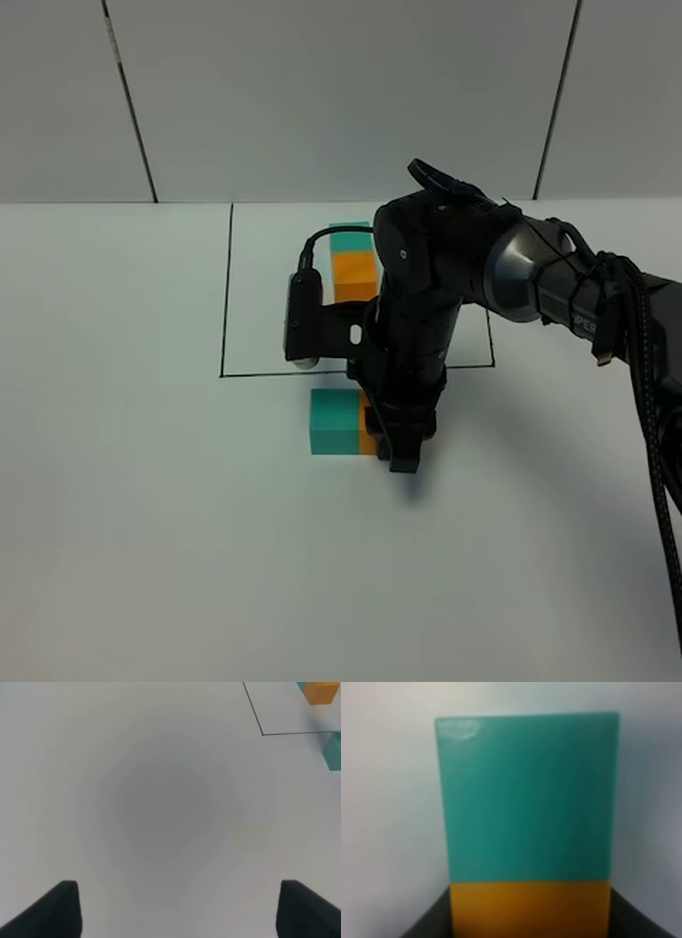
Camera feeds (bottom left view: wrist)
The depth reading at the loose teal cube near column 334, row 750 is 17 in.
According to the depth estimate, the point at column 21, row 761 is 18 in from the camera.
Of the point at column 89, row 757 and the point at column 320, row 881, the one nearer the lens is the point at column 320, row 881.
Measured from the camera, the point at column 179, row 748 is 18 in away.
